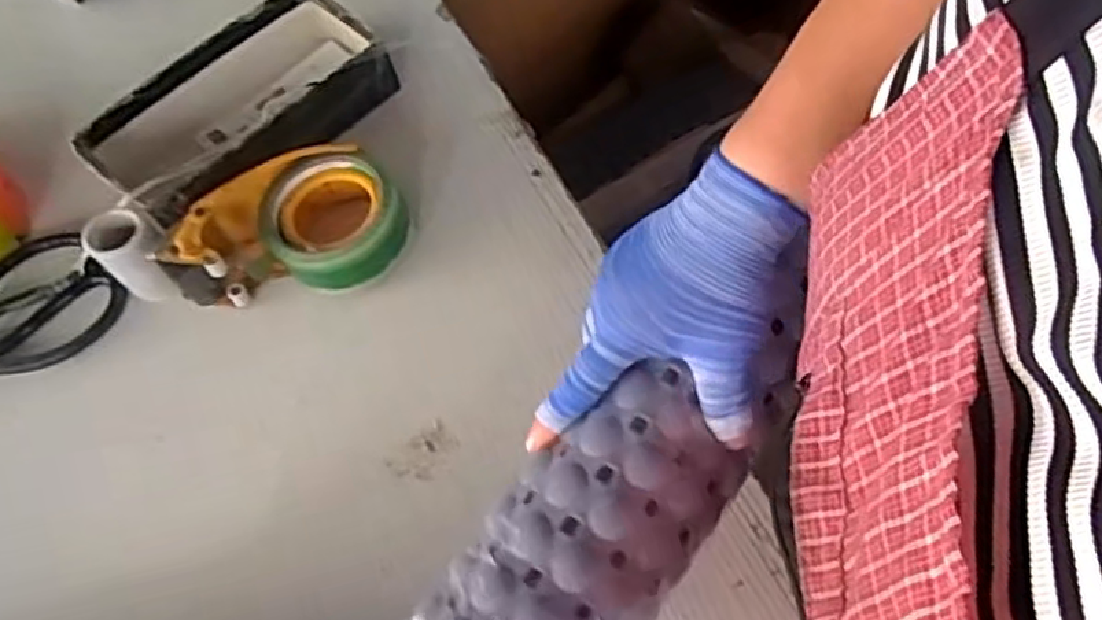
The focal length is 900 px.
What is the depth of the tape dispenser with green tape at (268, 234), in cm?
63.8
